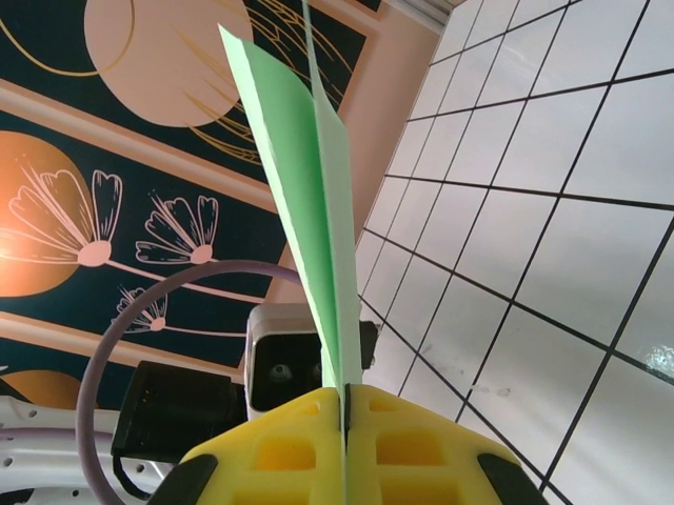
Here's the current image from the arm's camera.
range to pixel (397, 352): 51 cm
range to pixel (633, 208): 29 cm
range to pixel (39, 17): 61 cm
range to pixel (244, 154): 71 cm
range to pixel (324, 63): 72 cm
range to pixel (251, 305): 76 cm
